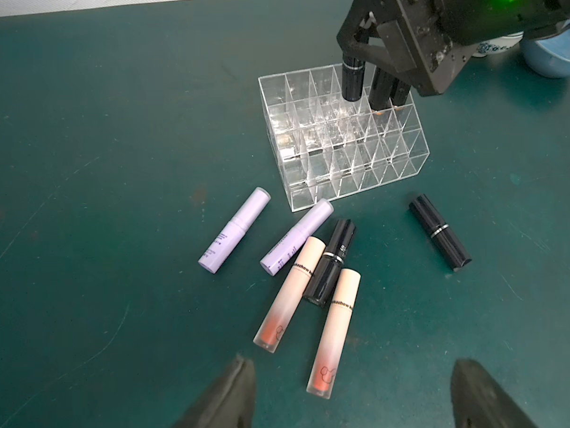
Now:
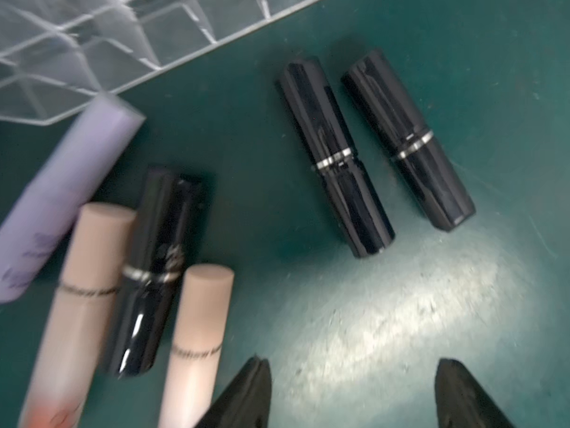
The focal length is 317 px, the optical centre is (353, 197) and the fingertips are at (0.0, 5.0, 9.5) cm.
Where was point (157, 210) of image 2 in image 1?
[339, 235]
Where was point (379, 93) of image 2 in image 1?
[425, 208]
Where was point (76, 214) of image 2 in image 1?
[305, 240]
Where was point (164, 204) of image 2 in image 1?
[341, 230]
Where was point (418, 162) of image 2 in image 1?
[442, 236]
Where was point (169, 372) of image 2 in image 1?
[330, 311]
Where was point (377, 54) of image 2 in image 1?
[423, 195]
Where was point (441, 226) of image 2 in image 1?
[455, 264]
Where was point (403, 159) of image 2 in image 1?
[436, 234]
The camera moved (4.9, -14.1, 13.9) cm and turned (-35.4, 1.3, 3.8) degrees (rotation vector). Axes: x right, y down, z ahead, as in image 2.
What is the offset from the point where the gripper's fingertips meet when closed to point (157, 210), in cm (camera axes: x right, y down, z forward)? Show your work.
Match in image 1: (339, 235)
Lens distortion: small
Corrected for the turn = (339, 235) rotated by (35.4, -1.3, -3.8) degrees = (325, 26)
Parallax in y = 26 - 210 = -184 px
Pixels from centre = 26 - 197 = -171 px
Depth = (focal length · move down - pixels from centre · move ahead) / parallax = (317 · (-14.1) - (-171) · 13.9) / (-184) = (-4469.7 - (-2376.9)) / (-184) = -2092.8 / (-184) = 11.4 cm
Right of the camera = (x - centre x) · depth / focal length = (157 - 353) · 11.4 / 317 = -7.0 cm
Down from the camera = (y - centre y) · depth / focal length = (210 - 197) · 11.4 / 317 = 0.5 cm
From the fingertips = (right, down, depth) - fingertips = (-7.0, 0.5, 11.4) - (0.0, 5.0, 9.5) = (-7.0, -4.5, 1.9) cm
Between the fingers? no
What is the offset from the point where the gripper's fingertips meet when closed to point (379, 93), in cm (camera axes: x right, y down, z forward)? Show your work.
Match in image 1: (425, 208)
Lens distortion: small, but non-square pixels can throw off triangulation
Depth ≈ 12.6 cm
Right of the camera ≈ 1.0 cm
Down from the camera ≈ -3.9 cm
From the fingertips = (right, down, depth) - fingertips = (1.0, -3.9, 12.6) - (0.0, 5.0, 9.5) = (1.0, -8.9, 3.1) cm
Between the fingers? no
